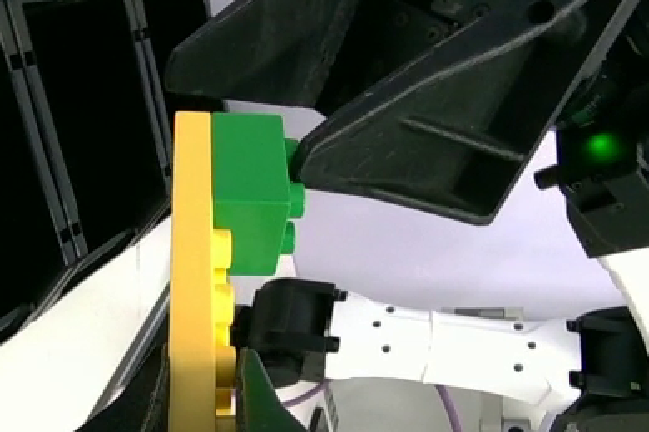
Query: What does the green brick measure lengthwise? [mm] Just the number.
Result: 43
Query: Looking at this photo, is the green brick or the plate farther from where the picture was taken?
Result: green brick
